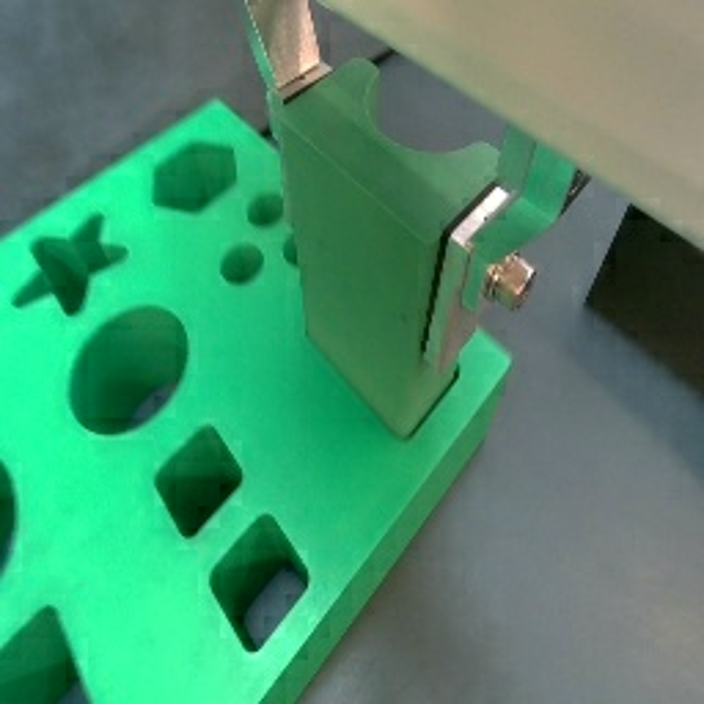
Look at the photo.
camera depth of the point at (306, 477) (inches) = 6.4
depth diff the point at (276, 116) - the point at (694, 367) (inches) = -3.4
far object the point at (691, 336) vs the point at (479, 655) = point at (691, 336)
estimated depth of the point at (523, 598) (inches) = 7.2
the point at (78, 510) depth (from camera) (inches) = 6.3
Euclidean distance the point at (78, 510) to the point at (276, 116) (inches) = 5.1
